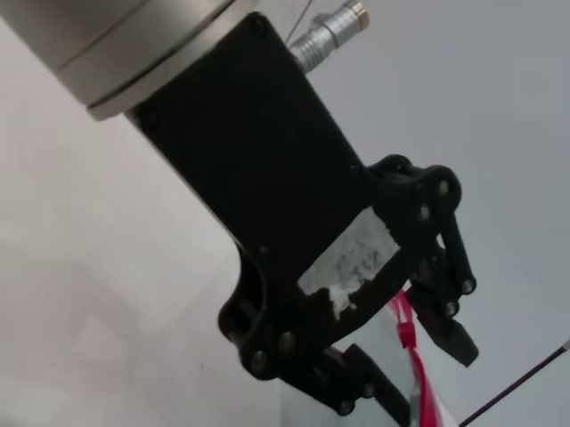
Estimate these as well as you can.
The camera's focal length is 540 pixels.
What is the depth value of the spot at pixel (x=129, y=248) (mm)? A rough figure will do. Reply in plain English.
The spot at pixel (x=129, y=248) lies at roughly 391 mm from the camera.
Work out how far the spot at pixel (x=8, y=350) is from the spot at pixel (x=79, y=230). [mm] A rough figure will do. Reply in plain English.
Straight-line distance, the spot at pixel (x=8, y=350) to the spot at pixel (x=79, y=230): 104 mm.
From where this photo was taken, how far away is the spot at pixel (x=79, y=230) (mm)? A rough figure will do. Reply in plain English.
In camera coordinates, the spot at pixel (x=79, y=230) has a depth of 375 mm.
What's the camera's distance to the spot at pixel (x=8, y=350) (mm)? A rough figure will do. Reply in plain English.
The camera is separated from the spot at pixel (x=8, y=350) by 291 mm.
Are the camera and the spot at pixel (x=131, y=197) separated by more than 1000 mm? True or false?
false
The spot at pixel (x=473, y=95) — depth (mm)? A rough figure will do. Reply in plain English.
Judging by eye, the spot at pixel (x=473, y=95) is 432 mm from the camera.
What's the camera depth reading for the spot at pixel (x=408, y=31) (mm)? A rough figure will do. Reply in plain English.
The camera sees the spot at pixel (x=408, y=31) at a depth of 470 mm.
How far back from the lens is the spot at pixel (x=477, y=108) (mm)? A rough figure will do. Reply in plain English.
The scene depth at the spot at pixel (x=477, y=108) is 431 mm.
